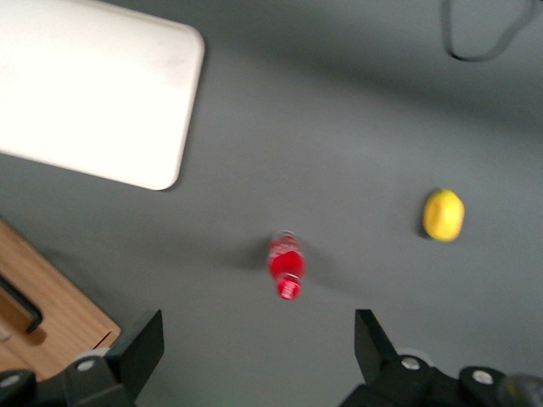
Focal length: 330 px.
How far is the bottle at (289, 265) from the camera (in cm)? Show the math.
True size ≈ 5.6 cm
Edges: (269, 272), (305, 260)
Size in the image = √((305 − 269)² + (272 − 260)²) = 38 px
Distance from the camera = focal length × true size / size in the image = 330 × 5.6 / 38 = 48.6 cm
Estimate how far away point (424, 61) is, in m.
0.531
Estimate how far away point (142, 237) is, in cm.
58.5
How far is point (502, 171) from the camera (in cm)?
56.4
